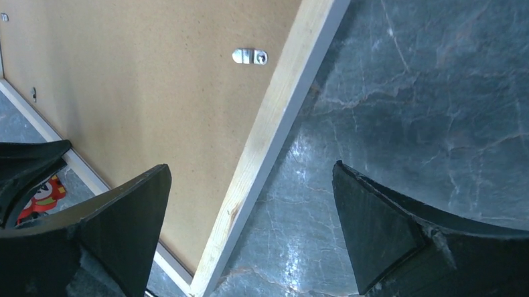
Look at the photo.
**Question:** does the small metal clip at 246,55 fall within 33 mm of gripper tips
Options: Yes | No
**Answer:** No

